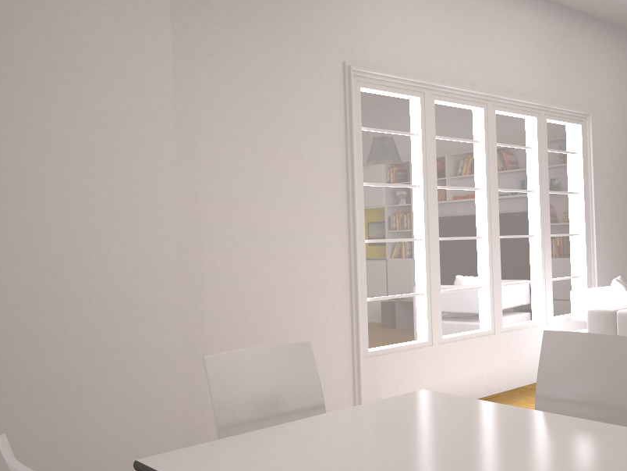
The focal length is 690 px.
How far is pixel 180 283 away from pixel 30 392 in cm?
100

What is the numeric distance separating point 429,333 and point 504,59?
2.49 meters

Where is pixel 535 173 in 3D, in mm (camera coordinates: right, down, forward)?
(2021, -568, 6296)

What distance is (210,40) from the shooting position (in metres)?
4.03

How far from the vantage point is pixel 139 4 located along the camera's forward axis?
11.6 feet

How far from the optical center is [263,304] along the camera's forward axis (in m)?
4.23

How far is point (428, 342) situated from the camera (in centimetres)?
522

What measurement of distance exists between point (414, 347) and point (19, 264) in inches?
116

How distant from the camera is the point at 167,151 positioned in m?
3.63

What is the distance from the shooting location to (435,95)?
536cm

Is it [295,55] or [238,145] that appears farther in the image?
[295,55]

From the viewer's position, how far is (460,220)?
5.58 m

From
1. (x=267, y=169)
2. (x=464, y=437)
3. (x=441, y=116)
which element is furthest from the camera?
(x=441, y=116)

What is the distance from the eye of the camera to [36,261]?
10.4ft

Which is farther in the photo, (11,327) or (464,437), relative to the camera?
(11,327)

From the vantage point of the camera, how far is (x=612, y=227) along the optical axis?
7.14 metres

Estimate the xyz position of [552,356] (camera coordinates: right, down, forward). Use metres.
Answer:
(0.93, 0.47, 2.69)

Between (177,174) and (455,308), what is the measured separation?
8.77 feet

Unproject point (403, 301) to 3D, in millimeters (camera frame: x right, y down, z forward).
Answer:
(667, 485, 5118)

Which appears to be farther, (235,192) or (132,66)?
(235,192)

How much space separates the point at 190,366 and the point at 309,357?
1.46 meters

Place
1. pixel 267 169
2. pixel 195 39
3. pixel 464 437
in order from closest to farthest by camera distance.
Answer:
pixel 464 437, pixel 195 39, pixel 267 169

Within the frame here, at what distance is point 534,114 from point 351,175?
242cm
